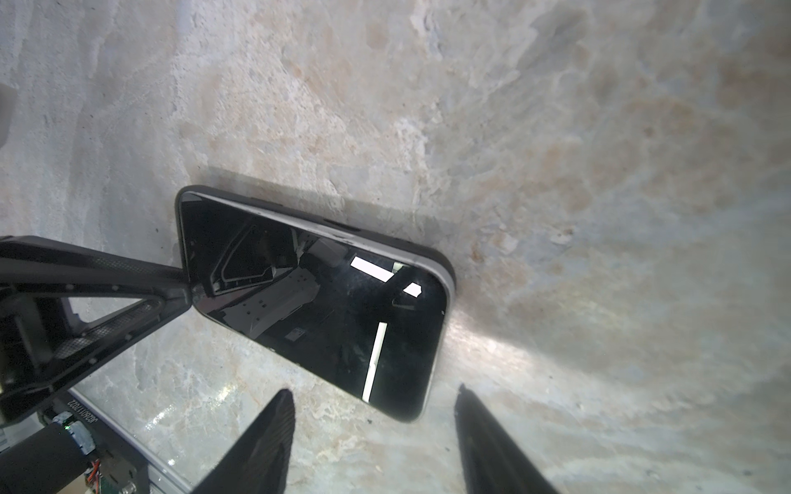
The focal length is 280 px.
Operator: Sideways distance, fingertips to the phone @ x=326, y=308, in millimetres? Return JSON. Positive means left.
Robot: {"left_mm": 21}
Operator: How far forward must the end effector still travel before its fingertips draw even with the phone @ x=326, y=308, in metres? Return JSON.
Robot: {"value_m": 0.043}
